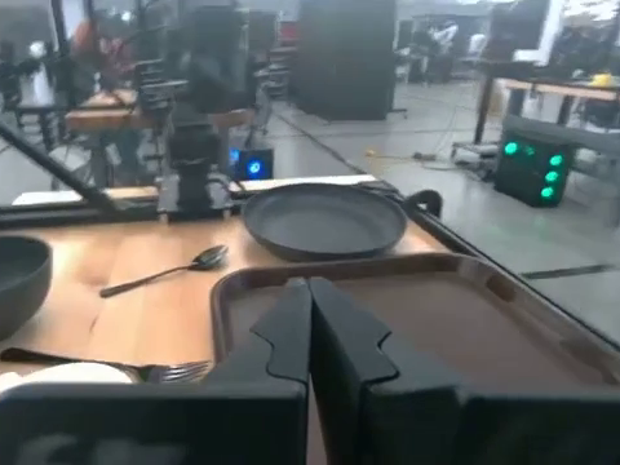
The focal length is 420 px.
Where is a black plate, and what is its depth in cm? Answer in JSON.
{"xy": [317, 221], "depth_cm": 69.7}
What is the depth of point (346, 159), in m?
4.56
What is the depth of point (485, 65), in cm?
421.9
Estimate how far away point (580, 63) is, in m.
3.56
